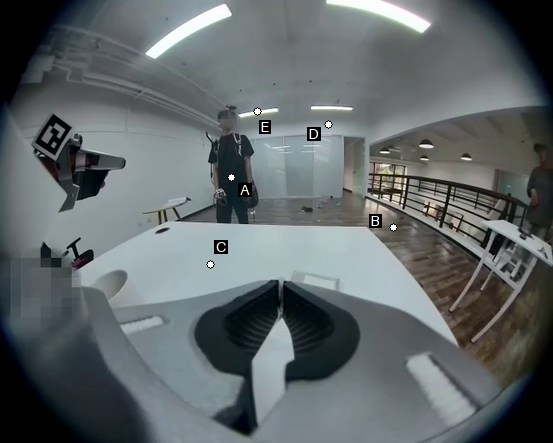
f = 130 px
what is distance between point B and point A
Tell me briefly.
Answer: I get 2.58 m.
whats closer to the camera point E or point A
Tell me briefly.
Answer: Point A is closer.
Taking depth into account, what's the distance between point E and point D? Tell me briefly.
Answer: That's roughly 2.24 m.
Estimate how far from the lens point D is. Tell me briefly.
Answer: That's 3.45 m.
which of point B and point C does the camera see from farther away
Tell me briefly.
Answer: That would be point B.
